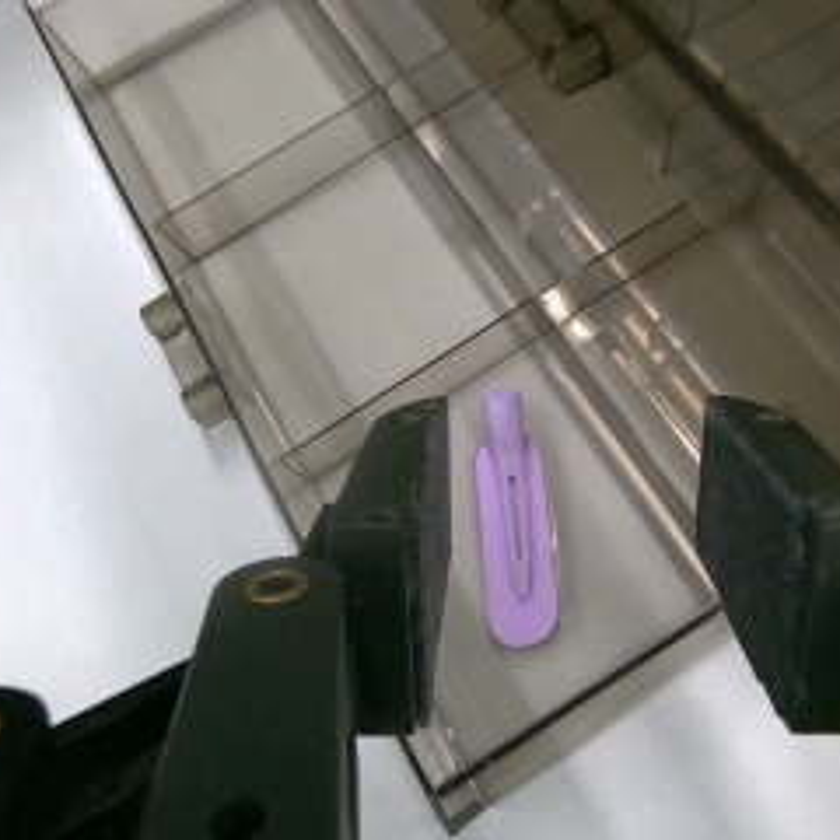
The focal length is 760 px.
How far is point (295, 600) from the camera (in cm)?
6.9
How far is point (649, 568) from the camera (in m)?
0.16
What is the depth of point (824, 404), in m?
0.17
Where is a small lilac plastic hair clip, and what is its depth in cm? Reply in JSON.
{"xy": [519, 572], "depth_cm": 15.9}
